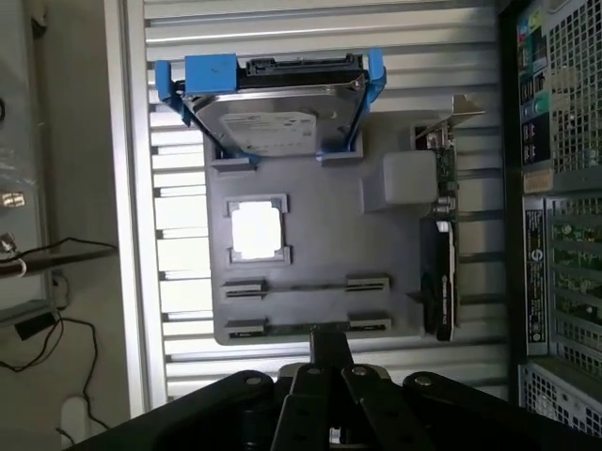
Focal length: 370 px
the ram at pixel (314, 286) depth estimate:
13.3 in
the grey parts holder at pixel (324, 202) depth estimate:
13.3 in
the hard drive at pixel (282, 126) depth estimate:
9.6 in
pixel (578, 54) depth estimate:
10.0 in
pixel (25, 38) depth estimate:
43.7 in
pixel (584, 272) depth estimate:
11.1 in
